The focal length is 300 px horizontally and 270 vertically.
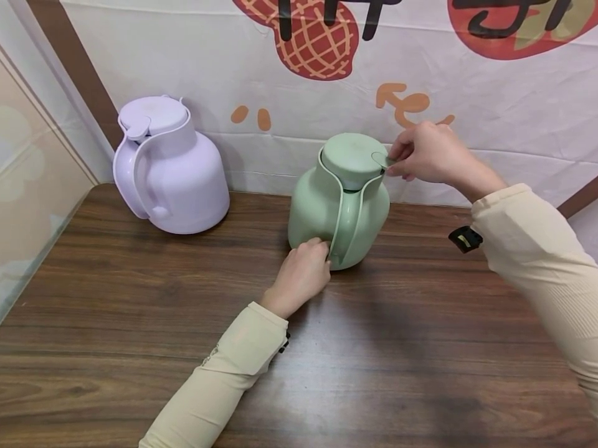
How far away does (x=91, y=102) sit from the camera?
19.67 inches

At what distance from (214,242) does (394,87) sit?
1.445 ft

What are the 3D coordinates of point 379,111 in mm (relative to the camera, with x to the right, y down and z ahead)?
(136, -211, 504)

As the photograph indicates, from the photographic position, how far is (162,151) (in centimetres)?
43.3

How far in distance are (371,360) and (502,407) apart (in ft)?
0.665

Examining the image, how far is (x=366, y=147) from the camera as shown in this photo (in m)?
0.388

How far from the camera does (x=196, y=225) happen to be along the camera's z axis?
0.553m

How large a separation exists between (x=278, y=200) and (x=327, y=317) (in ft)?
0.985

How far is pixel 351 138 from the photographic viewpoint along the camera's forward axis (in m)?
0.395

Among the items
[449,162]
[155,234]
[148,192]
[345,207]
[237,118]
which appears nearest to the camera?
[449,162]

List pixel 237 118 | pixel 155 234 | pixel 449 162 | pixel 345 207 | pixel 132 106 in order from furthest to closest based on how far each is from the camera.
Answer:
pixel 155 234 → pixel 237 118 → pixel 132 106 → pixel 345 207 → pixel 449 162

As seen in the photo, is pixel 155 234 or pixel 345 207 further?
pixel 155 234

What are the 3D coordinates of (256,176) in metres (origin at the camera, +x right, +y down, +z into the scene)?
(-0.091, -0.112, 0.643)

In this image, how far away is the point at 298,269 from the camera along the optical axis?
36.3cm

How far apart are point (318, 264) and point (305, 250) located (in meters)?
0.027

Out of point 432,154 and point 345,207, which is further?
point 345,207

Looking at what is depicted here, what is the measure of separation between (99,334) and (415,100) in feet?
2.129

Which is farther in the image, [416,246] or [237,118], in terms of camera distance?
[416,246]

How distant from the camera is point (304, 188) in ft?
1.481

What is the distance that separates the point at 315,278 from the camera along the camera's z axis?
0.360 meters

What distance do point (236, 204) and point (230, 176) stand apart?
0.221ft

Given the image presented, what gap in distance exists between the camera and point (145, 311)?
0.492 m

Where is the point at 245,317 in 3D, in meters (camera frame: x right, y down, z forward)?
(-0.059, 0.113, 0.329)
